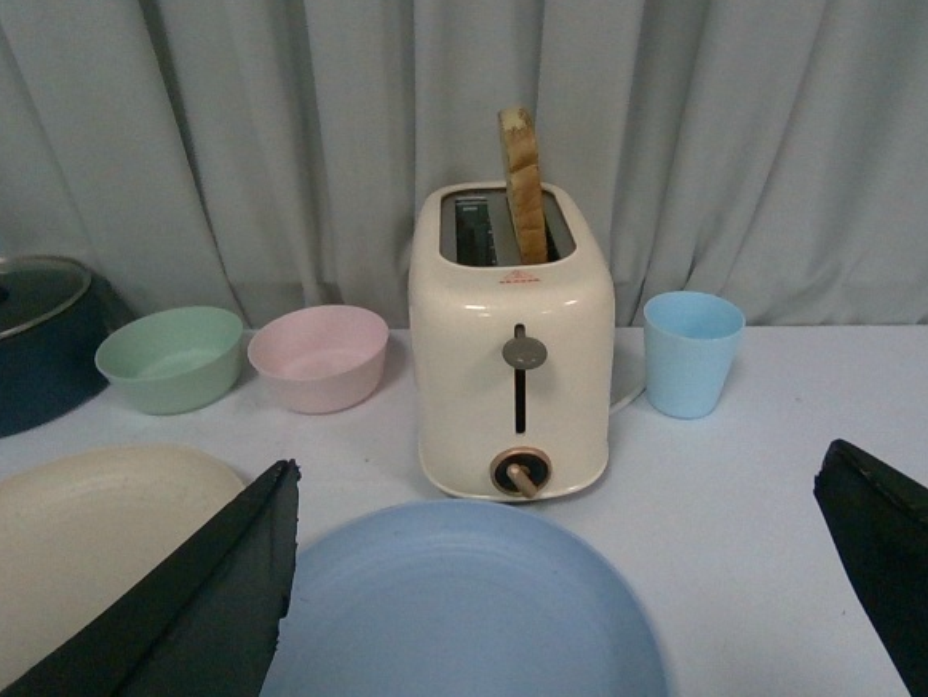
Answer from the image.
[request] What's the end-to-end length of the blue cup?
[reply] approx. 10.2 cm
